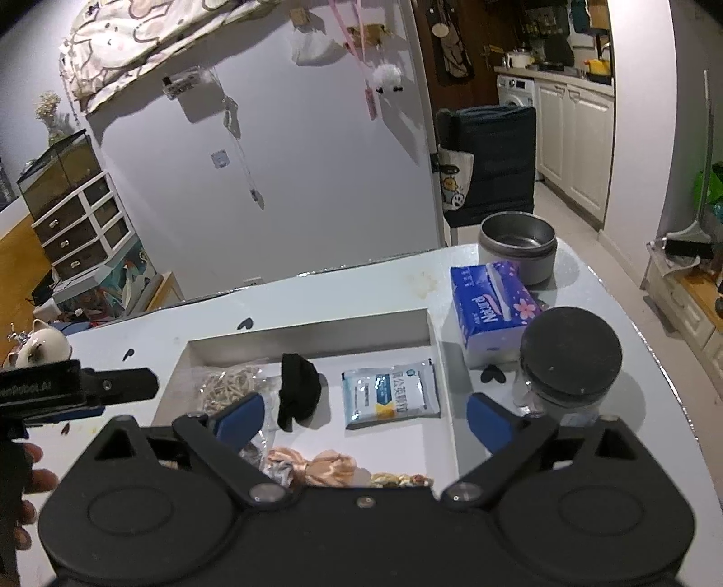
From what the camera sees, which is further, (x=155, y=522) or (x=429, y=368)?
(x=429, y=368)

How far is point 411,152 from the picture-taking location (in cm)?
97.7

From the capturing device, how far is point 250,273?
1.247m

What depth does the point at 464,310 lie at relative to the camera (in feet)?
1.120

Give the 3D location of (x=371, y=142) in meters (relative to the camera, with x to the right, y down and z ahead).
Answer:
(0.009, -0.532, 0.949)

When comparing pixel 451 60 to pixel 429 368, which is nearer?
pixel 429 368

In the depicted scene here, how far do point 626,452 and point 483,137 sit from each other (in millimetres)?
1156

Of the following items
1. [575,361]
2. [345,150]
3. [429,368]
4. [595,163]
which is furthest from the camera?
[595,163]

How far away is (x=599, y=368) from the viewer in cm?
22.6

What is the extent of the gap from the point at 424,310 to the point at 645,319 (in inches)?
56.50

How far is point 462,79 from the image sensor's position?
2359mm

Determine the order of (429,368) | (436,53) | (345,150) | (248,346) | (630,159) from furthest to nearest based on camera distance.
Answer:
(436,53) → (630,159) → (345,150) → (248,346) → (429,368)

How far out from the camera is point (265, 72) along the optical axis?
76.9cm

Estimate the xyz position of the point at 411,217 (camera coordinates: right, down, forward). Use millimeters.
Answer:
(149, -336, 1135)

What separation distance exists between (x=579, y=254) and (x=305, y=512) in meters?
1.934

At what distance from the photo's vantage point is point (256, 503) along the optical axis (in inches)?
2.00

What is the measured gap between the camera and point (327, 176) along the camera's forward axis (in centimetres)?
101.8

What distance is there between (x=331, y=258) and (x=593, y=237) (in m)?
1.546

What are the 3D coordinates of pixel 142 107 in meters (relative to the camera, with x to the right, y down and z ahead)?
(-0.749, -0.683, 0.762)

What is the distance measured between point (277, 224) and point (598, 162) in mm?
1689

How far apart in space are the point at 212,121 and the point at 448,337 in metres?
0.984

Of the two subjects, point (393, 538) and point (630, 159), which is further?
point (630, 159)

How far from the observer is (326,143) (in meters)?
0.943
